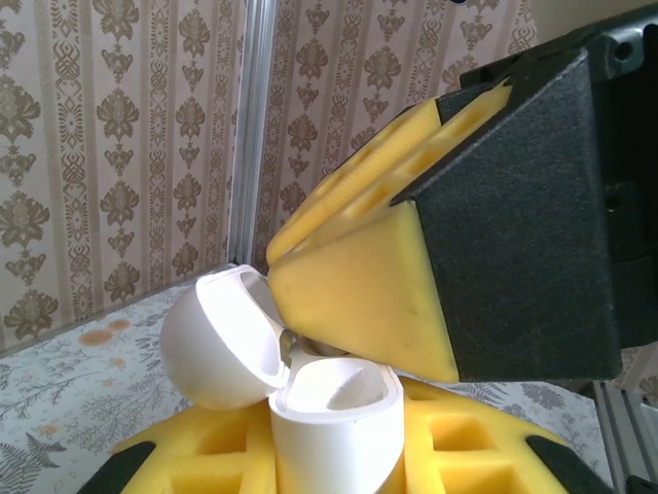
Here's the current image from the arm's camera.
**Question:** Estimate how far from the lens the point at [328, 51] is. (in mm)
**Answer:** 730mm.

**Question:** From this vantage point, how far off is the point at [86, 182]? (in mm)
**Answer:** 569mm.

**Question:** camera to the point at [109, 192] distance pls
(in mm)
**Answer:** 605mm.

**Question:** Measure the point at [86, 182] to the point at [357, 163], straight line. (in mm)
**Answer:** 581mm.

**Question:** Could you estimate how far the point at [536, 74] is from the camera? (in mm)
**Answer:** 67mm.

